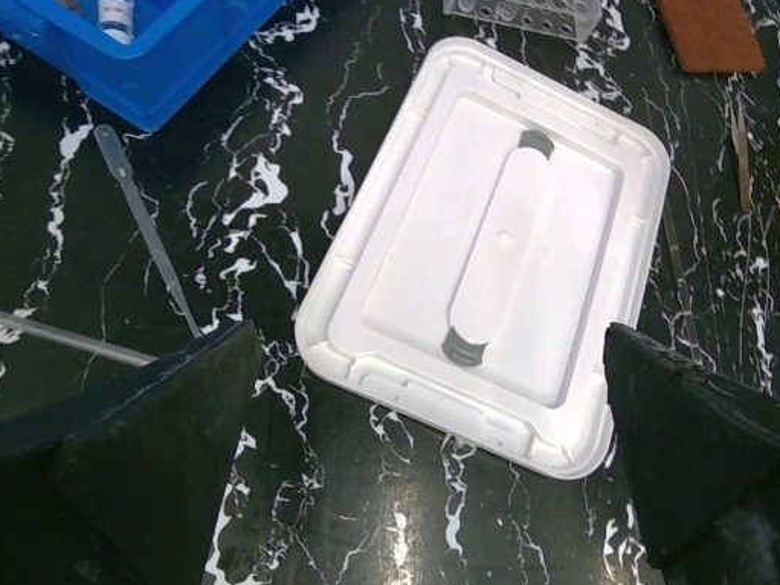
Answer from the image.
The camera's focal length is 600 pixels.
In a left-to-right mirrored copy of this picture, which half holds the metal rod at (x=45, y=330): left or right?
Right.
When the white lid at (x=501, y=245) and the metal rod at (x=45, y=330) are slid together sideways, which edge of the white lid at (x=501, y=245) makes contact, right or left?
Left.
A vertical partition drawn in the image halfway between the plastic pipette at (x=142, y=222) and the white lid at (x=501, y=245) splits the picture in two. Which part holds the white lid at (x=501, y=245): right or left?
Right.
After a vertical flip of this frame, where would the plastic pipette at (x=142, y=222) appear: left or right?
Left.
